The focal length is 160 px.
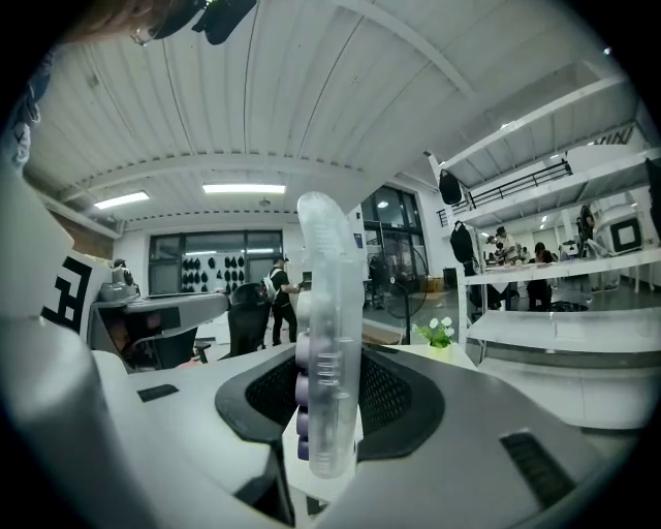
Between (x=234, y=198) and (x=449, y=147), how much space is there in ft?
21.67

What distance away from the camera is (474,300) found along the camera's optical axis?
5.254 ft

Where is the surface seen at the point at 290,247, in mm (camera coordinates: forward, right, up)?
(3752, -1015, 473)

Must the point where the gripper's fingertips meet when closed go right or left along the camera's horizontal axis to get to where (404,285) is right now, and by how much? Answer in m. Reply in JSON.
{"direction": "right", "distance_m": 0.737}

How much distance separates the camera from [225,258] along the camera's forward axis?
10.993 feet

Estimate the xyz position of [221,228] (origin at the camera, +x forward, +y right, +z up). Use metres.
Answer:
(3.262, -2.675, 0.917)

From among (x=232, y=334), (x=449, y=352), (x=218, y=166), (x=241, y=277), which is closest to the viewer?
(x=449, y=352)

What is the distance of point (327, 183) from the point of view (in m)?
2.69

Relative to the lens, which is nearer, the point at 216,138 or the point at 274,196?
the point at 216,138

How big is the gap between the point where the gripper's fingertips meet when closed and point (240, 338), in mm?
1138

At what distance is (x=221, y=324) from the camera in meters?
2.65

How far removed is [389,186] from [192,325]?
726.5 centimetres

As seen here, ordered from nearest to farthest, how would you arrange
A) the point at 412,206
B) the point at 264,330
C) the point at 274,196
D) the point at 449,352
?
the point at 449,352 < the point at 264,330 < the point at 274,196 < the point at 412,206

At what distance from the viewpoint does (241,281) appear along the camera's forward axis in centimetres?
342.9

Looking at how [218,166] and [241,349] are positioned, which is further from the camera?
[218,166]

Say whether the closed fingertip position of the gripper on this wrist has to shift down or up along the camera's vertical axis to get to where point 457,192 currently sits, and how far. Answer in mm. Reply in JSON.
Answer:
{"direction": "up", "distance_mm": 547}

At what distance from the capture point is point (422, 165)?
497.7 cm

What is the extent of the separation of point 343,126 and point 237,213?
2994 mm

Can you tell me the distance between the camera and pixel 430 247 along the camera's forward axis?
5.86m

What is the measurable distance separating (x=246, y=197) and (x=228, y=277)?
1.90 m

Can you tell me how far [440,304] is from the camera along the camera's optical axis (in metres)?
3.39

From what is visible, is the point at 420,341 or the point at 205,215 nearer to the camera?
the point at 420,341

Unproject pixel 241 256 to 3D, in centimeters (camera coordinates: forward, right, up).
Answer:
(349.9, -222.4, 24.2)

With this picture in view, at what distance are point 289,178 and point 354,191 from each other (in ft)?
4.07

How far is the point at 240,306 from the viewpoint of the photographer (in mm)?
947

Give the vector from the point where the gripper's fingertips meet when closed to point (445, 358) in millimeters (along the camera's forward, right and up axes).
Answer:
(333, 418, -277)

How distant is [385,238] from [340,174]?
3.52 meters
